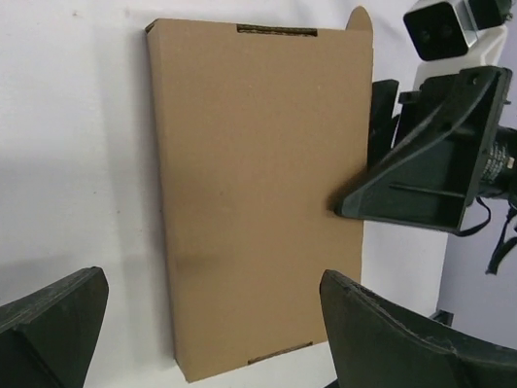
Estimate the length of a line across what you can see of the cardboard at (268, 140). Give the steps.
Real span ≈ 19.7 cm
Edges: (259, 26), (287, 350)
Span in the image = sqrt((287 - 259)^2 + (350 - 26)^2) = 325 px
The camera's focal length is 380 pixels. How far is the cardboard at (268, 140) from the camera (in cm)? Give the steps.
Depth = focal length * real span / span in the image = 380 * 19.7 / 325 = 23.0 cm
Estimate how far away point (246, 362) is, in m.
0.243
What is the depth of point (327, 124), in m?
0.229
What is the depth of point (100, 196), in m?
0.201
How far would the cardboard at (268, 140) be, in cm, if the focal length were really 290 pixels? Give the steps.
Depth = focal length * real span / span in the image = 290 * 19.7 / 325 = 17.6 cm
